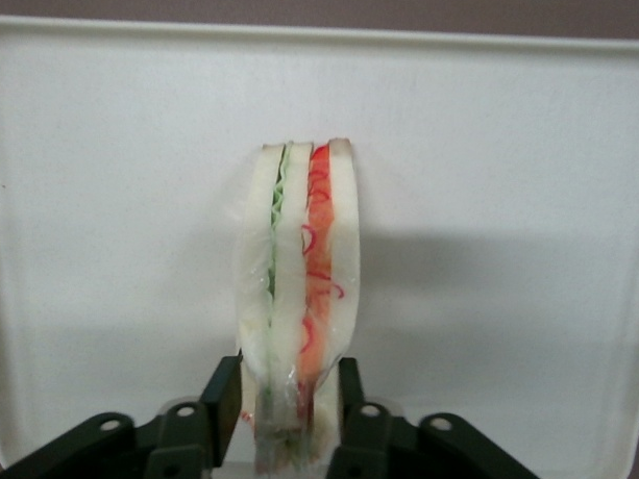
**Find the sandwich. Give the pixel, then the depth in cm. If something is missing from the image, reply "null".**
(x=297, y=295), 15.6 cm

**Point to the cream tray, then give the depth in cm. If something is missing from the image, reply "null".**
(x=526, y=201), 22.0 cm

